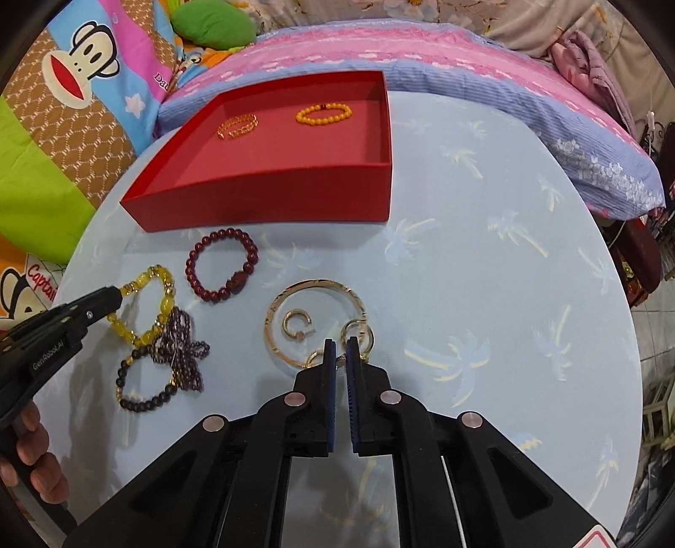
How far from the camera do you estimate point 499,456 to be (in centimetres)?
4.9

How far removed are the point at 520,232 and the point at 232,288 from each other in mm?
220

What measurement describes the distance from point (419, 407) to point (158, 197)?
22.7cm

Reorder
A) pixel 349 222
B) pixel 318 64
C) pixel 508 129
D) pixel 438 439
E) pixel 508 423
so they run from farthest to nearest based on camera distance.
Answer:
pixel 318 64
pixel 508 129
pixel 349 222
pixel 508 423
pixel 438 439

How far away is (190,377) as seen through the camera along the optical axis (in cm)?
13.8

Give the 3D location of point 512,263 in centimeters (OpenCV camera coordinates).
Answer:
(12.3, -1.4, 15.7)

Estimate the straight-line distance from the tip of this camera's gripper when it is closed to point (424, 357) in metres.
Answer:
0.047

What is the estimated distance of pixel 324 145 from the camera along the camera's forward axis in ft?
0.797

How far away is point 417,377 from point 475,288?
6.8cm

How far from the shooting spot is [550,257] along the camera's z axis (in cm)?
15.5

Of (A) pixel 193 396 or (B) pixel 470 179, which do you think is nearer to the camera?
(A) pixel 193 396

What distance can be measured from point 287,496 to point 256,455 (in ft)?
0.299

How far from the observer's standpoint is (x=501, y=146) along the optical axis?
226 mm

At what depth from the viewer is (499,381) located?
0.123 m

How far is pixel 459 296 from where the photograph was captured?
151 mm

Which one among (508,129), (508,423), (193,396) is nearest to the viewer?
(508,423)

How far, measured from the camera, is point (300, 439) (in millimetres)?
65

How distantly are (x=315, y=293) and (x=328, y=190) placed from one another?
2.61 inches

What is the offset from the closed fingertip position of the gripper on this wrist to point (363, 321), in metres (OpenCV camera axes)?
(0.013, -0.014, 0.022)

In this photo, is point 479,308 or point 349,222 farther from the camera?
point 349,222

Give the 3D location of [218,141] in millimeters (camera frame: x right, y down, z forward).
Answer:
(-161, -191, 286)

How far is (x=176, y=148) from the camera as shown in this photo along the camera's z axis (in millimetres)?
236

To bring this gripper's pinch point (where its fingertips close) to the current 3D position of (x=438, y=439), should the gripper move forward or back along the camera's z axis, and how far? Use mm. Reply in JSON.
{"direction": "back", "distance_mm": 65}

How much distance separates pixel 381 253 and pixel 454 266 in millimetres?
50

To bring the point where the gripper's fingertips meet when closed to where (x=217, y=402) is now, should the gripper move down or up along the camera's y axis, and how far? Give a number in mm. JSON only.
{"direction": "down", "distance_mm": 36}

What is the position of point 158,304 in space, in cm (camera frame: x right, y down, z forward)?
(-14.4, 1.7, 17.3)

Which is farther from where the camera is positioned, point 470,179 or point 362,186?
point 470,179
